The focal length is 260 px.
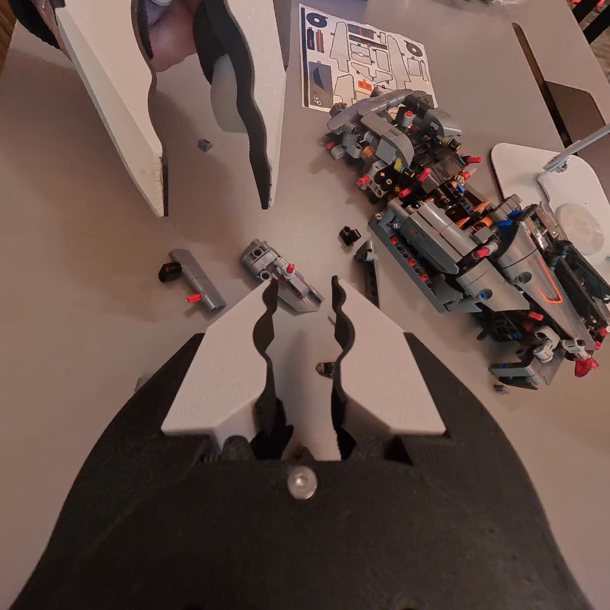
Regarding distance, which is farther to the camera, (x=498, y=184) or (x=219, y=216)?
(x=498, y=184)

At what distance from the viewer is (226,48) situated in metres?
0.122

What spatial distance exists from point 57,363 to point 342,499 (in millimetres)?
179

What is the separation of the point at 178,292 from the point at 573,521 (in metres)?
0.339

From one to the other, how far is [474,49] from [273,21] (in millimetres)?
399

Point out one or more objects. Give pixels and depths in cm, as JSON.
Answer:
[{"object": "red pin", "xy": [291, 269], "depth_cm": 17.5}, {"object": "part-built grey car", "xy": [462, 237], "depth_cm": 18.3}, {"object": "black connector", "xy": [349, 235], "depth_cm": 20.7}, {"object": "sticker sheet", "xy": [363, 62], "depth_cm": 28.4}, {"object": "black tapered beam", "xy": [371, 274], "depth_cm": 20.6}]

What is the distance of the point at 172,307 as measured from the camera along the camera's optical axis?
17.0cm

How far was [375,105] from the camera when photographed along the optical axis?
0.210m

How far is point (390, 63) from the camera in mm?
297

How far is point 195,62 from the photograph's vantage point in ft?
0.752

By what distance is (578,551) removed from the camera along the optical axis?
190 millimetres

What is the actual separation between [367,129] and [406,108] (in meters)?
0.061

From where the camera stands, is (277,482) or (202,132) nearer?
(277,482)

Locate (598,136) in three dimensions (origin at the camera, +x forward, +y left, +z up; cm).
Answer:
(23.3, -26.7, 15.4)

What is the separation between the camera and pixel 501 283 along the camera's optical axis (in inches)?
7.12

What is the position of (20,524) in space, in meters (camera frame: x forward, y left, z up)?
(0.125, 0.140, -0.107)

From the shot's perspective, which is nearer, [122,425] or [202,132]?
[122,425]

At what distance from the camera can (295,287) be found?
0.615 feet
